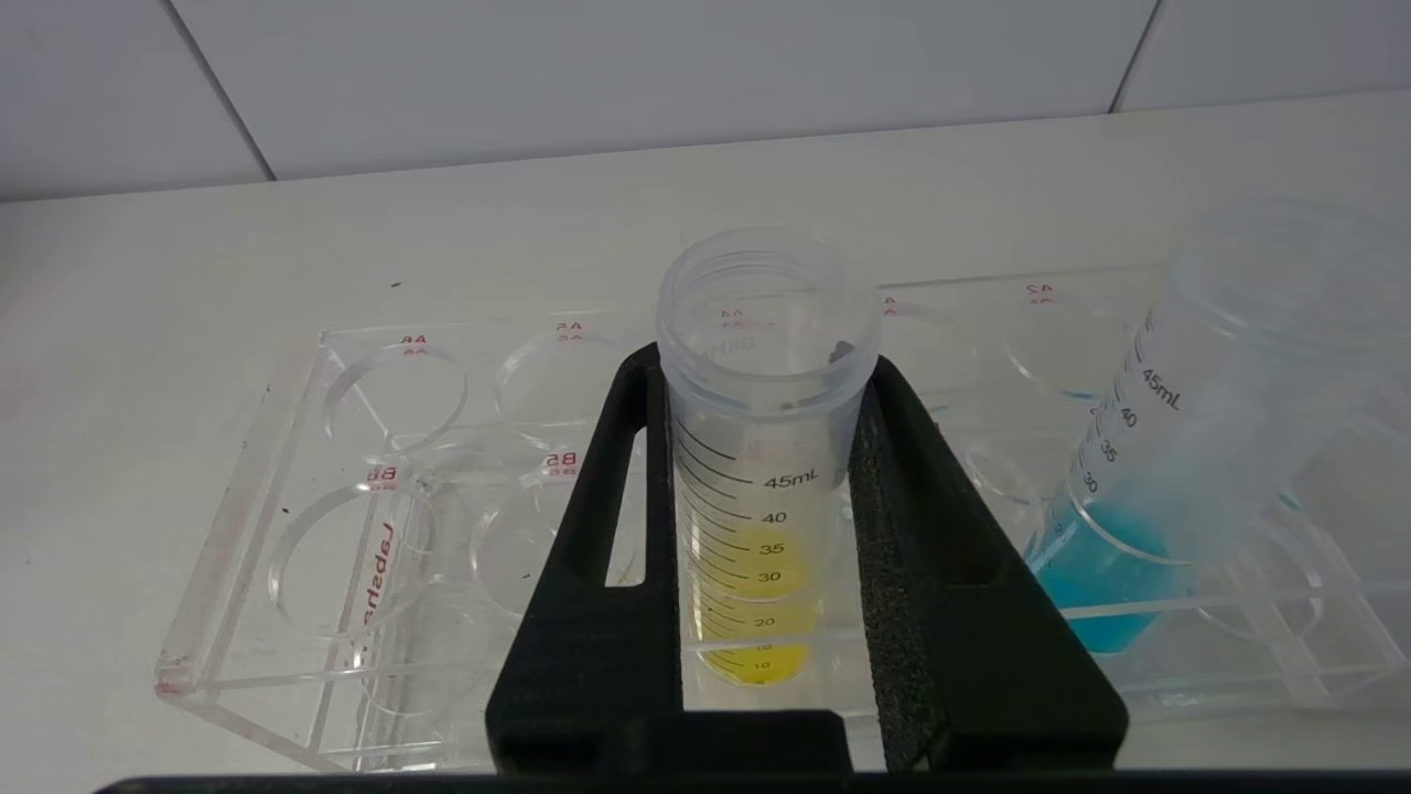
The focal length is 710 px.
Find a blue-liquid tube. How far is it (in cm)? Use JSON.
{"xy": [1271, 338], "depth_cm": 9.3}
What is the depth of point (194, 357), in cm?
26.4
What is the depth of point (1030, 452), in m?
0.223
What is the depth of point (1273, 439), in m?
0.104
